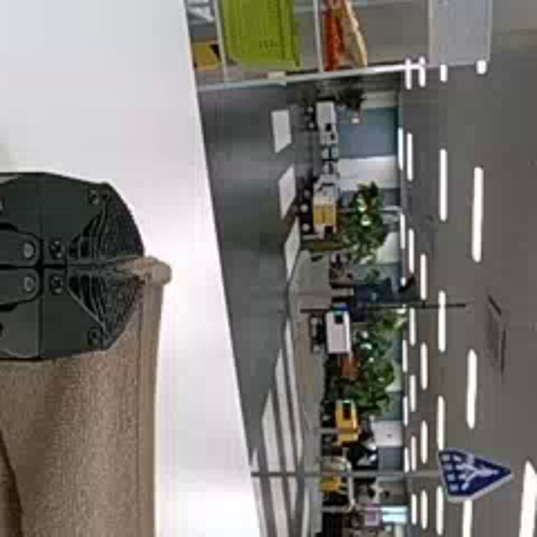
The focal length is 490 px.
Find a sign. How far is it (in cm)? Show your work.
Position in the image: (473, 475)
Edges: (441, 476), (511, 476)
Size in the image = 511 - 441 = 70 px
True size ≈ 47.8 cm
Distance from the camera = focal length · true size / size in the image = 490 · 47.8 / 70 = 334.6 cm
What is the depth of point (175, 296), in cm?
51.0
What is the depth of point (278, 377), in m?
5.823
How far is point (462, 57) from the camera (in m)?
1.553
